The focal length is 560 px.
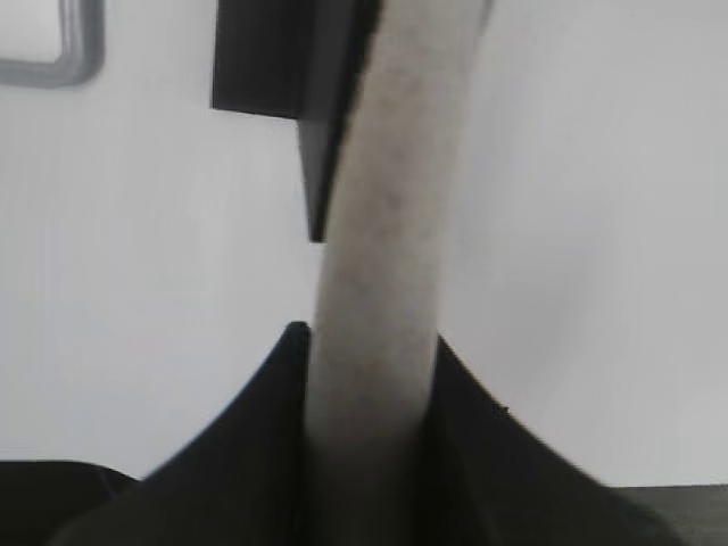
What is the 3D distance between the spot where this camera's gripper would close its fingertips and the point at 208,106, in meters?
0.12

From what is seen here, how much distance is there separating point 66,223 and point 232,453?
15.8cm

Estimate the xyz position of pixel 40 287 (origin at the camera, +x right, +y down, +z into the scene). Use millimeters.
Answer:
(-122, 13, 210)

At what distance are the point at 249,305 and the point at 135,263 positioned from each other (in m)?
0.05

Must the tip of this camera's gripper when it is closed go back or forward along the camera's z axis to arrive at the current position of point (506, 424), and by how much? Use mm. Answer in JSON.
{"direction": "back", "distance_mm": 39}

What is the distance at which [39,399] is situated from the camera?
0.23 meters

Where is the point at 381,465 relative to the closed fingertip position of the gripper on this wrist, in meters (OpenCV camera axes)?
(0.003, 0.007, -0.036)

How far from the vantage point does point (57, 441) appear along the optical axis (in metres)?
0.24

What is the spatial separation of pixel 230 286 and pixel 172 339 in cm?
3.4

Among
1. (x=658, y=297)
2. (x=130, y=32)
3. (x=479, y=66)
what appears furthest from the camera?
(x=658, y=297)

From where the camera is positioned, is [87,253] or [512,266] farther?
[512,266]

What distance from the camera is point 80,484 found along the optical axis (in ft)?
0.79

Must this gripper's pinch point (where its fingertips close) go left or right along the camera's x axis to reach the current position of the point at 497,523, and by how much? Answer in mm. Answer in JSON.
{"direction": "right", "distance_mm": 17}

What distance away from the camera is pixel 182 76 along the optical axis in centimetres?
18.5

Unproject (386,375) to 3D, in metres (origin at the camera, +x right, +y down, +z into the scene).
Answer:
(0.003, 0.019, 0.085)

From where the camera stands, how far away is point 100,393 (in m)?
0.23

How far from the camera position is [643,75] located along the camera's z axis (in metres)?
0.21

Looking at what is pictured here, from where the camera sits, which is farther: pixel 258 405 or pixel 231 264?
pixel 231 264

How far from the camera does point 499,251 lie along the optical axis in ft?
0.76

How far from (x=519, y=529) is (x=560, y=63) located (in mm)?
178

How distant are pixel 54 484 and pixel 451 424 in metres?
0.23

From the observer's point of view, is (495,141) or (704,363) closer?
(495,141)

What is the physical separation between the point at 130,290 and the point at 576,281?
0.603ft

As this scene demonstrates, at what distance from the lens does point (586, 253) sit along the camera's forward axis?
238 mm

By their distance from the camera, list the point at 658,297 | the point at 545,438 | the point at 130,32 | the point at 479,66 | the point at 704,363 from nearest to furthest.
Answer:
the point at 545,438, the point at 130,32, the point at 479,66, the point at 658,297, the point at 704,363

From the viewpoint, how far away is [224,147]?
197 millimetres

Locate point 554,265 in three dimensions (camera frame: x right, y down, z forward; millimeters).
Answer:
(80, 6, 238)
